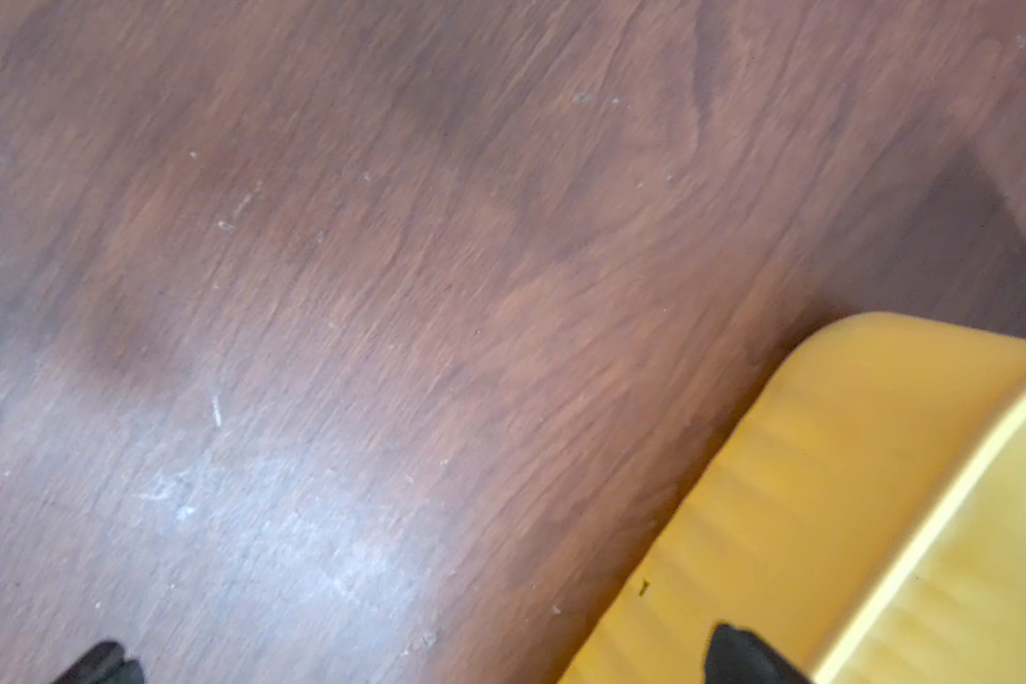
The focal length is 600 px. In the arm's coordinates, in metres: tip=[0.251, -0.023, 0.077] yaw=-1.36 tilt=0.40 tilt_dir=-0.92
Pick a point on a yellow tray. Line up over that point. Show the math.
Yellow tray: at (953, 485)
Going straight down, the gripper lands at: (345, 441)
Offset right in the image: about 0.139 m
Offset up in the image: about -0.008 m
Image right, in the arm's axes = (cos(yaw), sin(yaw)) = (cos(-1.36), sin(-1.36)) = (0.209, -0.978)
Image up, in the arm's axes = (-sin(yaw), cos(yaw)) = (0.978, 0.209)
Move = offset right * image right + offset up * image up = 0.139 * (0.209, -0.978) + (-0.008) * (0.978, 0.209) = (0.021, -0.138) m
Goal = tip + move = (0.251, -0.023) + (0.021, -0.138) = (0.272, -0.161) m
Distance to move = sqrt(0.021^2 + (-0.138)^2) = 0.140 m
Lined up already (within 0.02 m)? 0.140 >= 0.02, so no
